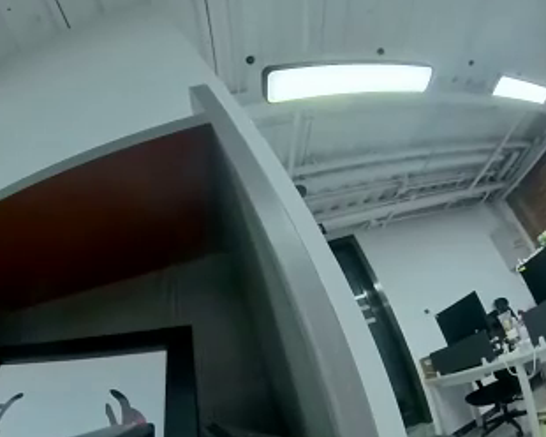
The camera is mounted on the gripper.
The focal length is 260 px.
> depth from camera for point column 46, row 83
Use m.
approximately 0.512 meters
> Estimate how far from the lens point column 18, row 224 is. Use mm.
approximately 121 millimeters
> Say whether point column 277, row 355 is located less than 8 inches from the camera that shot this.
yes
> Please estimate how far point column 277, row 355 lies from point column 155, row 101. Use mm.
approximately 436 millimeters
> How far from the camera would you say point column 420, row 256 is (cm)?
approximately 352.1 centimeters
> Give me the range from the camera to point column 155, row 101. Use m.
approximately 0.416 meters
